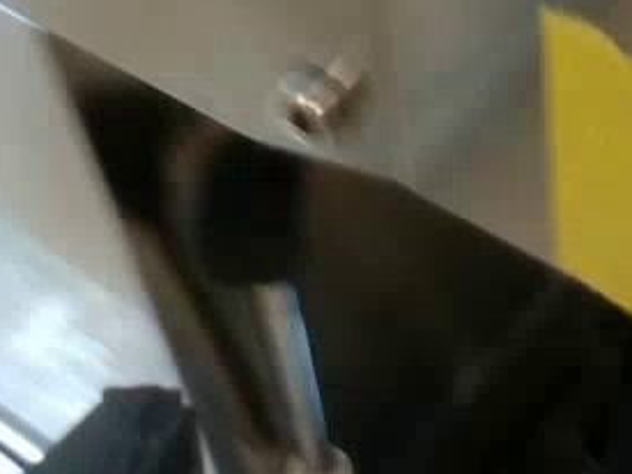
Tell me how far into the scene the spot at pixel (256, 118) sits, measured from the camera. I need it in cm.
19.0 centimeters
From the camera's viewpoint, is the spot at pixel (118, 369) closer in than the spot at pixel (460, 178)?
no
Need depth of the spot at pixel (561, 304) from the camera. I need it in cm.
37.0 centimeters
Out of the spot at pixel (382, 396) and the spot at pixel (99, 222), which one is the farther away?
the spot at pixel (382, 396)
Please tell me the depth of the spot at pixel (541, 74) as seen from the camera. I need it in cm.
14.7 centimeters
